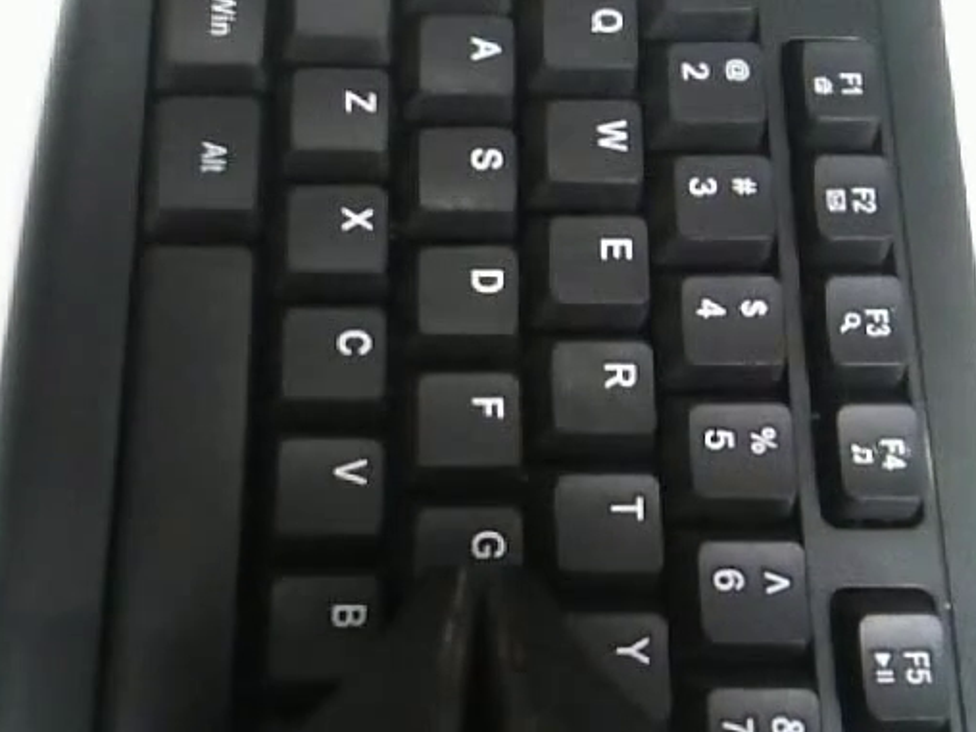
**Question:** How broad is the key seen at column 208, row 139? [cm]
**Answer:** 1.6

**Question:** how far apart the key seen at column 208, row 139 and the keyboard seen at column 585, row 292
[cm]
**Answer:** 6.0

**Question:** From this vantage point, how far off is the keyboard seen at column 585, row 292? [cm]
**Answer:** 13.5

